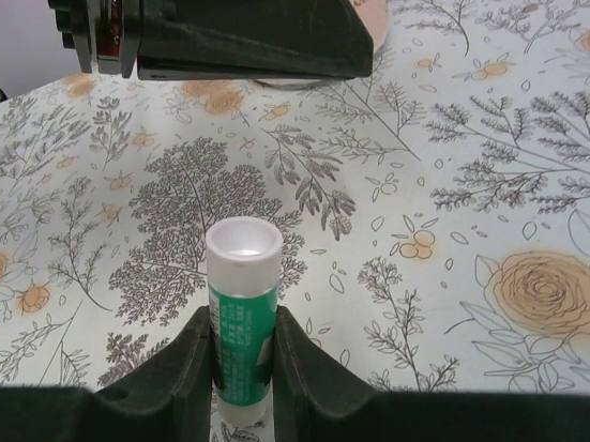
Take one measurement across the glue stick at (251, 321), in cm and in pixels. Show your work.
Actual span ≈ 1.8 cm
Edge pixels: (211, 321), (275, 321)
Span in pixels = 275 - 211 = 64 px
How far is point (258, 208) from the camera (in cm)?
23.2
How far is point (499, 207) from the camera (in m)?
0.19
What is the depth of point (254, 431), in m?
0.16
